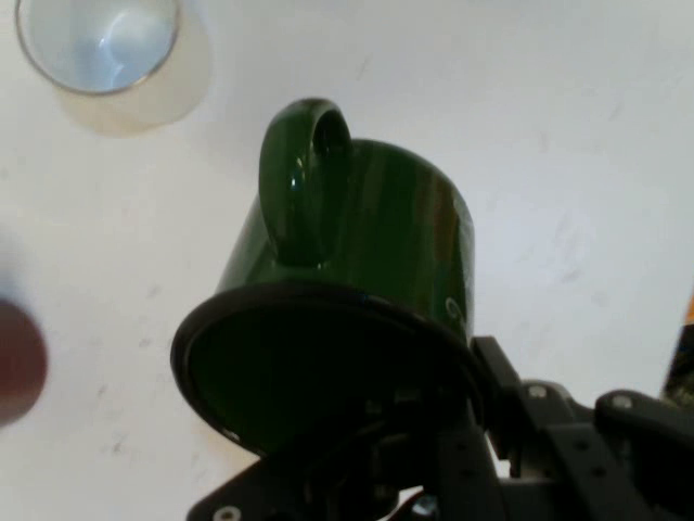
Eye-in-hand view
Q1. The white mug at x=108, y=60 closer than 270 mm to the lens? Write 1 for yes and 0 for no.
A1. 0

Q2. Estimate depth: pixel x=95, y=492. (in mm)
A2. About 409 mm from the camera.

Q3. How much depth separates the green mug at x=348, y=293 from pixel x=206, y=169? (in mm)
A3. 276 mm more distance.

Q4. What's the camera's distance to pixel x=673, y=45? (in mm)
A4. I'd say 399 mm.

